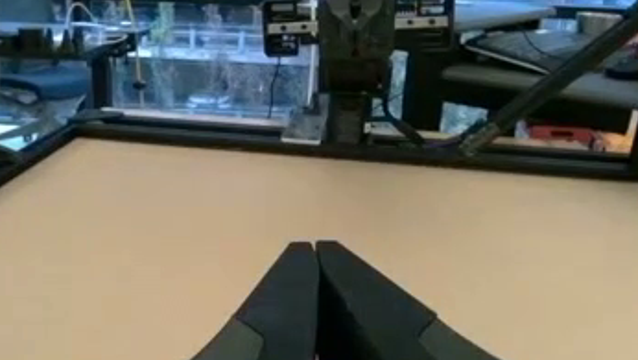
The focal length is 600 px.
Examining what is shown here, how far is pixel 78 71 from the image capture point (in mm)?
2950

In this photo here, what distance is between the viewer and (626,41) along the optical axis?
0.72m

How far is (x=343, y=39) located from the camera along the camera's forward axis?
1.835ft

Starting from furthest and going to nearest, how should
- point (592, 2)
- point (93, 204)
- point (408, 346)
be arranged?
point (592, 2) > point (93, 204) > point (408, 346)

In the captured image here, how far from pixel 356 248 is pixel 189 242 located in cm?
15.0

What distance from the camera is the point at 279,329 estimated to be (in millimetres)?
71

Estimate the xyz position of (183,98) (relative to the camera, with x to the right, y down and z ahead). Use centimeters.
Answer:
(-83.0, -49.3, 355.6)

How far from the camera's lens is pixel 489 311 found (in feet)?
1.52

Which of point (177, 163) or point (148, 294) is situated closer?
point (148, 294)

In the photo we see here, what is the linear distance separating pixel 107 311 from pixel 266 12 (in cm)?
32.9

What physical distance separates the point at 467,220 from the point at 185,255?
288mm

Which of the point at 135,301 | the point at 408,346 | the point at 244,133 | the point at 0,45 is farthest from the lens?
the point at 0,45

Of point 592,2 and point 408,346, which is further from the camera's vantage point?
point 592,2

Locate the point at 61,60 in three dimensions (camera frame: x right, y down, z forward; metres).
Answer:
(-0.914, -0.425, 2.017)

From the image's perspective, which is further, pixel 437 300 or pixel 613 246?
pixel 613 246

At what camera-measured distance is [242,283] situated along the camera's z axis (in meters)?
0.47

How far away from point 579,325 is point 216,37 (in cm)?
325.3

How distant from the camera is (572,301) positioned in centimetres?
48.6

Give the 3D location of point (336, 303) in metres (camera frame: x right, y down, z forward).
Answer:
(0.002, 0.017, 0.084)

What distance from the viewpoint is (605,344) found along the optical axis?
1.431ft

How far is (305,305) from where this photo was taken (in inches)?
3.08

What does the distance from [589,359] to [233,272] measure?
26.0cm

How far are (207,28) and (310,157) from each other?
2.90 m
